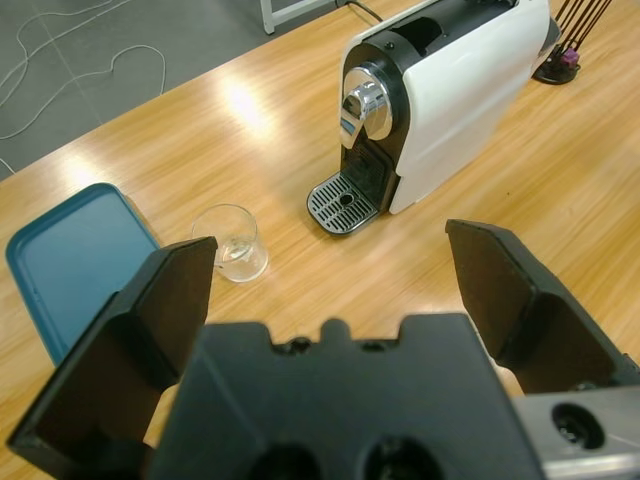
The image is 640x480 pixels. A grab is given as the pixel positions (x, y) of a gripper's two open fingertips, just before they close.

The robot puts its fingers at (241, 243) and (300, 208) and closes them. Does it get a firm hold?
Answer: No

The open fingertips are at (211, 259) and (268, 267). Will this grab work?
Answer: Yes

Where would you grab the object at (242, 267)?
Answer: [[214, 281], [276, 236]]

